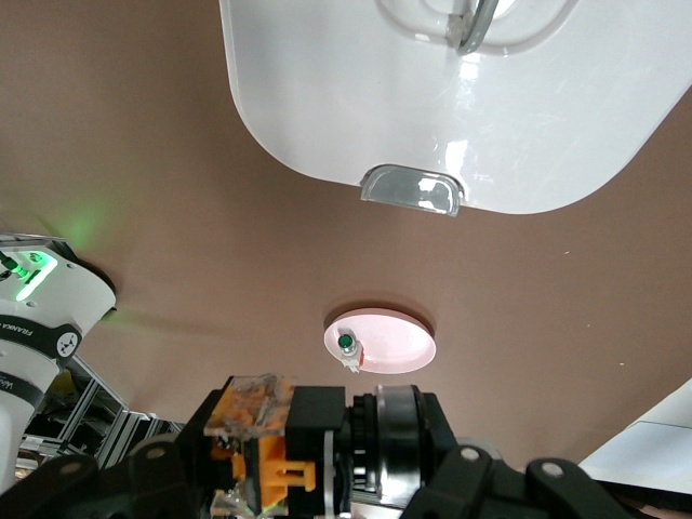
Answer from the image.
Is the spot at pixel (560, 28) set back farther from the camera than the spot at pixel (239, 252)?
No.
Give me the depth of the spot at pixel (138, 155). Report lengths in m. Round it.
Roughly 0.48 m.
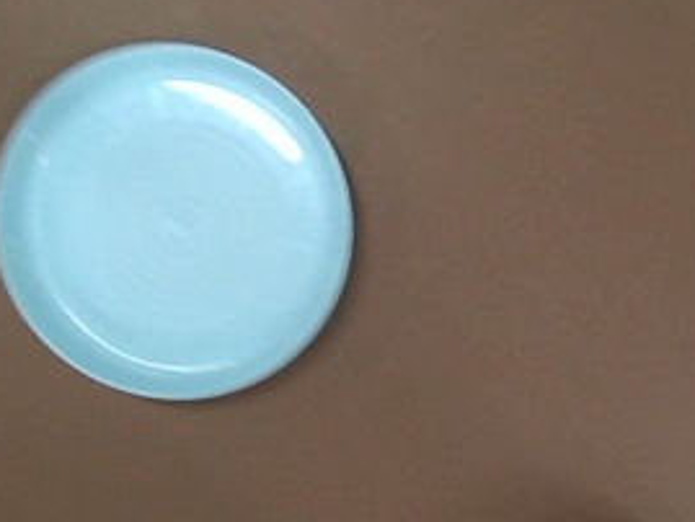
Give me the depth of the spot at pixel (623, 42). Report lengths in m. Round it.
Roughly 0.55 m.
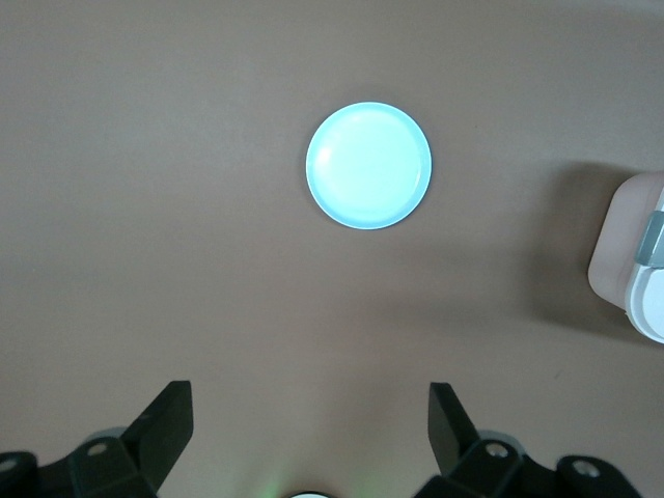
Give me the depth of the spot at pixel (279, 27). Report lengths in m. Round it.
Roughly 0.59 m.
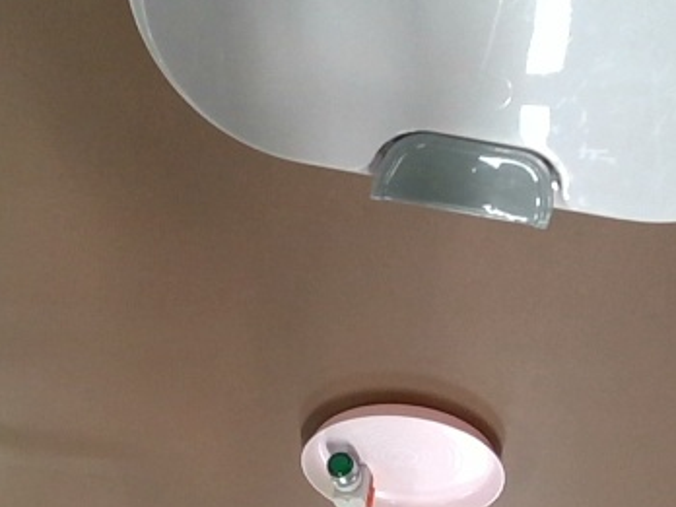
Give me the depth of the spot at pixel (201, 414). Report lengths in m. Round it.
Roughly 0.67 m.
